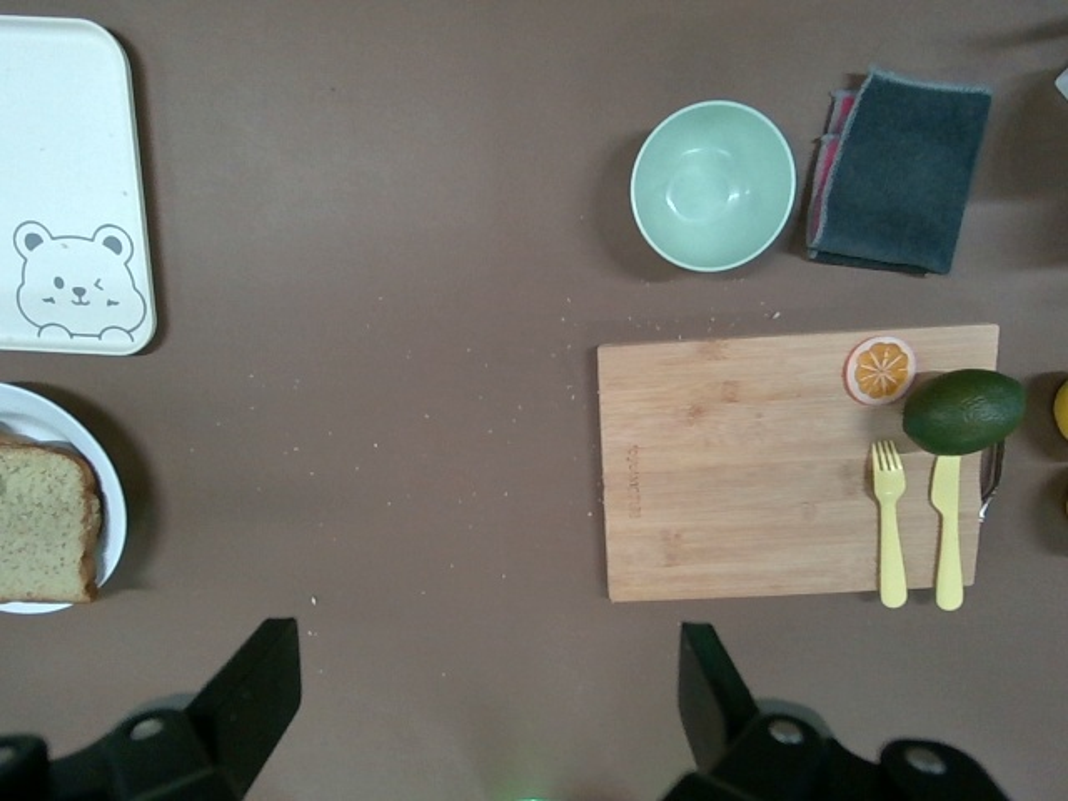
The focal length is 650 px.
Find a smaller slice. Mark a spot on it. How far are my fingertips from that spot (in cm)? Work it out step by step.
Where the fingertips would meet: at (495, 638), depth ≈ 16.4 cm
Smaller slice: at (50, 499), depth ≈ 56.1 cm
Forward = object depth − fingertip depth = 56.1 − 16.4 = 39.7 cm
Right of the fingertips ≈ -41.7 cm
Down from the fingertips ≈ 2.5 cm
Distance = √(forward² + right² + down²) = √(39.7² + (-41.7)² + 2.5²) = 57.6 cm
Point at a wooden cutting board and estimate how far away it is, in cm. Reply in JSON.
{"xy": [736, 441], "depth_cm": 55.1}
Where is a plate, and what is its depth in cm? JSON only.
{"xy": [30, 416], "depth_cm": 57.1}
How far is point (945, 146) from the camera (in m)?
0.490
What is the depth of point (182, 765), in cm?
9.6
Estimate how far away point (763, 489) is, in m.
0.561
